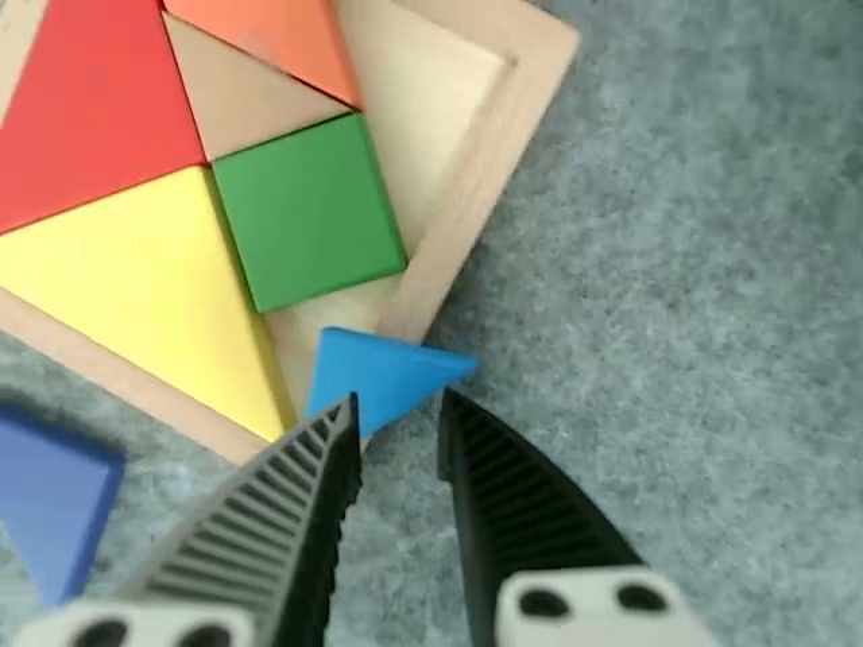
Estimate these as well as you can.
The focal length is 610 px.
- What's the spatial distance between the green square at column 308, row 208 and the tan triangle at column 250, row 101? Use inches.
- 1.0in.
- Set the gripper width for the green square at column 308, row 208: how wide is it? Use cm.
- 3.5cm.
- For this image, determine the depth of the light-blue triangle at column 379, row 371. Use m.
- 0.128m.
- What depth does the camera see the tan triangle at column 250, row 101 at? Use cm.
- 13.3cm.
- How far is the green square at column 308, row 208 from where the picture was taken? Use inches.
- 5.2in.
